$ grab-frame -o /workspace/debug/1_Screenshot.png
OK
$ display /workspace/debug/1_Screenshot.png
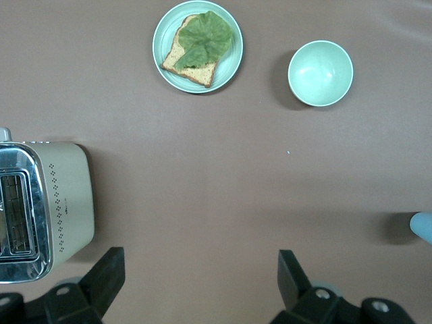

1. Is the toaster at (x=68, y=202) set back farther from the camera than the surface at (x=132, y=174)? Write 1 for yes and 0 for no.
0
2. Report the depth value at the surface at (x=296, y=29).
58.7 cm
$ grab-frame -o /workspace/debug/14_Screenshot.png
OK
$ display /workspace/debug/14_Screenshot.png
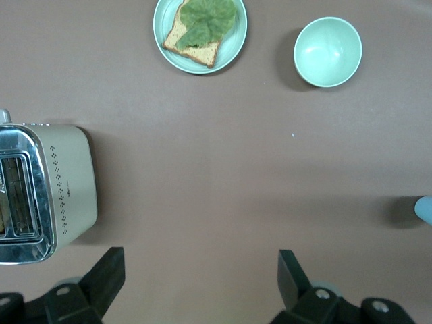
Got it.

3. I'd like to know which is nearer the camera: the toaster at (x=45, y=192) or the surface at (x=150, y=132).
The toaster at (x=45, y=192)
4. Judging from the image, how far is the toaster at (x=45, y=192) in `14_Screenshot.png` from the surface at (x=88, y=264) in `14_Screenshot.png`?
28.9 cm
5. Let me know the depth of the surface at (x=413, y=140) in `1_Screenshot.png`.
60.0 cm
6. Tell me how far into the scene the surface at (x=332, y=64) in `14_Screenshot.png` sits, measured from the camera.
56.0 cm
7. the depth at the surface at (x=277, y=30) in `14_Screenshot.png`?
56.7 cm
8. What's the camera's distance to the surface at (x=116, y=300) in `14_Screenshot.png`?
66.8 cm
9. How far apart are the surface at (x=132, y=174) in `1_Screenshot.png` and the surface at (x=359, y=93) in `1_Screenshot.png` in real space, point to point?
56.2 cm
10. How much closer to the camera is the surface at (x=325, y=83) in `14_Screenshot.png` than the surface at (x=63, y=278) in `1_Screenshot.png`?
9.3 cm
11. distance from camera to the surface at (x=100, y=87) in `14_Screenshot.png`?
59.8 cm
